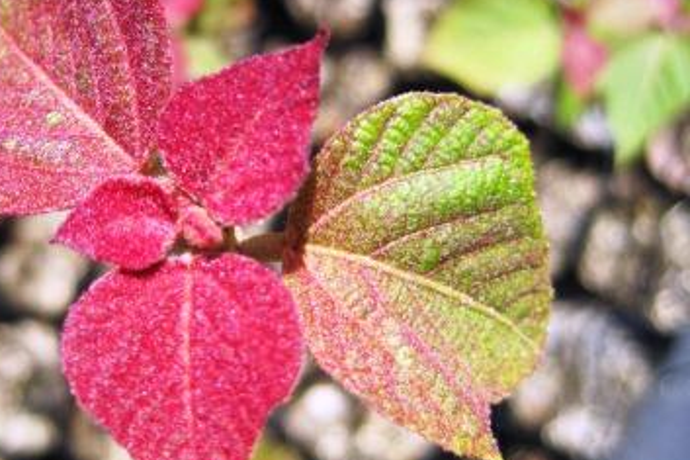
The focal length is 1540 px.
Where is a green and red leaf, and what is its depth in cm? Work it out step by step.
Position in the image: (423, 263)
Edge pixels: (411, 94), (438, 443)
Size in pixels = √((438 − 411)² + (443 − 94)²) = 350 px
True size ≈ 4.4 cm
Distance = focal length × true size / size in pixels = 1540 × 4.4 / 350 = 19.4 cm
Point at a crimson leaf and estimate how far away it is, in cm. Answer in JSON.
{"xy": [61, 83], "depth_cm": 20.1}
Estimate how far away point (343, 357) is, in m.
0.19
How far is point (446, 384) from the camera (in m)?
0.19
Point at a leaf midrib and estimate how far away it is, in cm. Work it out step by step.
Position in the image: (427, 286)
Edge pixels: (307, 243), (534, 343)
Size in pixels = √((534 − 307)² + (343 − 243)²) = 248 px
True size ≈ 3.2 cm
Distance = focal length × true size / size in pixels = 1540 × 3.2 / 248 = 19.9 cm
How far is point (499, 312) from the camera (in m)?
0.20
